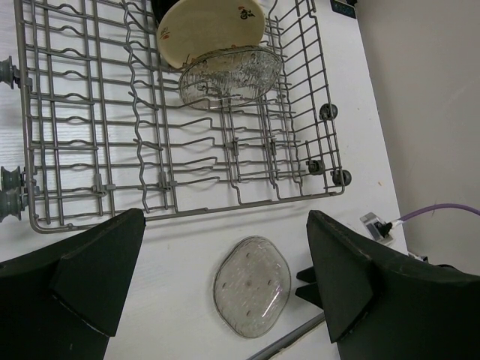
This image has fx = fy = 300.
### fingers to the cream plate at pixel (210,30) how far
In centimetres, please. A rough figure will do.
35

